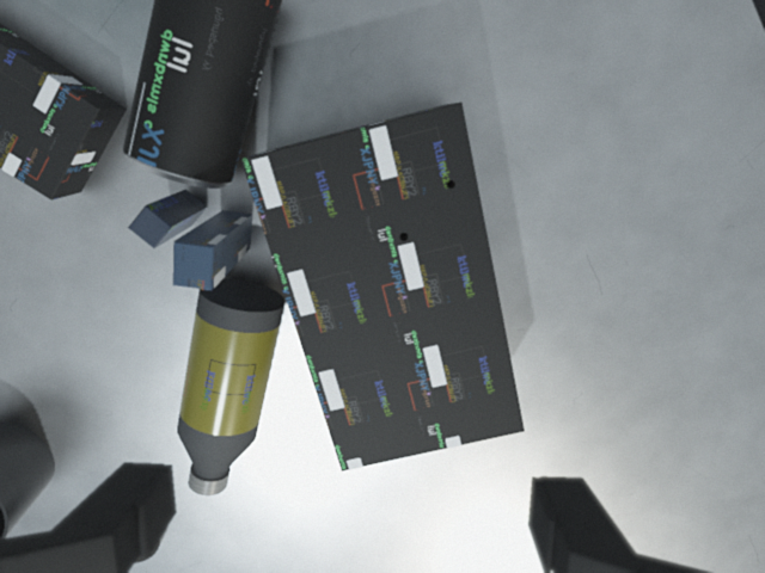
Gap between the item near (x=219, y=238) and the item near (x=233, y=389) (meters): 0.023 meters
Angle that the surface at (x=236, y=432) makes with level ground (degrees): 35°
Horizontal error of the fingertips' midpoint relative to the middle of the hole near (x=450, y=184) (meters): 0.064 meters
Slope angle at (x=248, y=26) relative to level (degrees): 48°
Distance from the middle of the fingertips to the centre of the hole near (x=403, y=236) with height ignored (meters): 0.025 meters
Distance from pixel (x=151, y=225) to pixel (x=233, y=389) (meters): 0.121 meters
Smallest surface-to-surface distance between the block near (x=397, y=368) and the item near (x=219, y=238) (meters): 0.023 meters
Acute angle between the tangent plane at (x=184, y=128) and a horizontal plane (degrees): 13°
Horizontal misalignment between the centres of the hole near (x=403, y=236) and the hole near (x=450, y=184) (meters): 0.040 meters
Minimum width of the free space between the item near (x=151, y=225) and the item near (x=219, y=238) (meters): 0.011 meters
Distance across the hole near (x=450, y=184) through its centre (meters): 0.005 meters
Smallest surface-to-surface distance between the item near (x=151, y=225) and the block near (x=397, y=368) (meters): 0.052 meters
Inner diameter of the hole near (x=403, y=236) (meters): 0.005 meters
